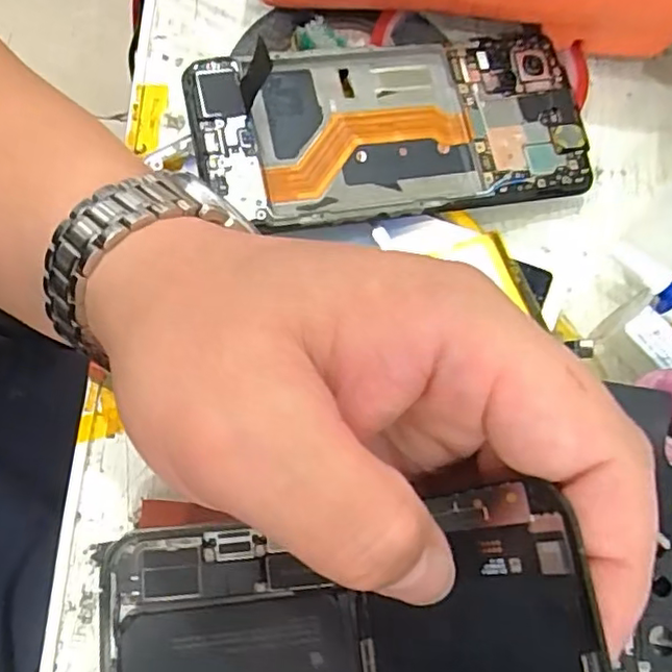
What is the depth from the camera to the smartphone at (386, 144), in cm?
24.6
